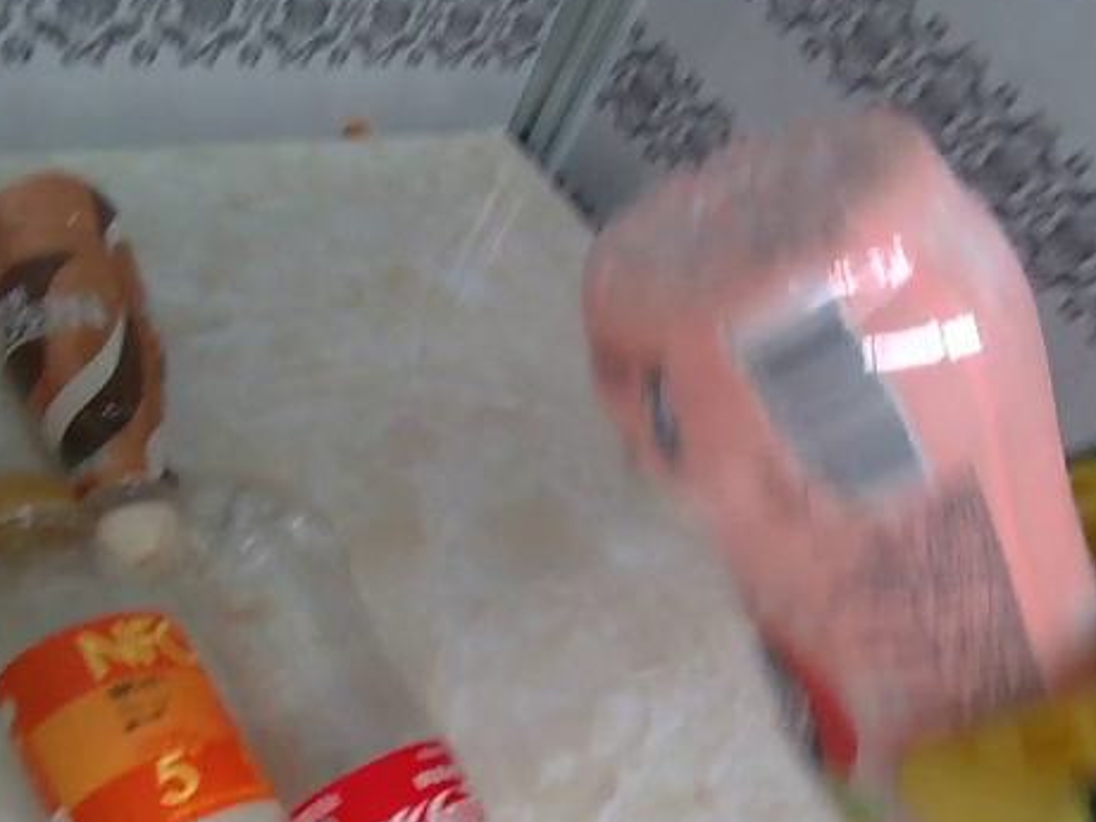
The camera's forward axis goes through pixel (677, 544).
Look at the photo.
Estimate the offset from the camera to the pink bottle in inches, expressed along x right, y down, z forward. (0.7, -1.1, 4.9)
